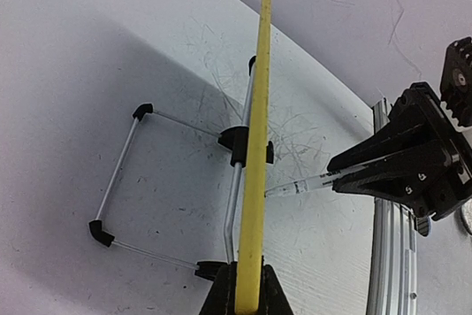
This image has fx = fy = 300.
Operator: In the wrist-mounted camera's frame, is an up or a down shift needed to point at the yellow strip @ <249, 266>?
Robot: up
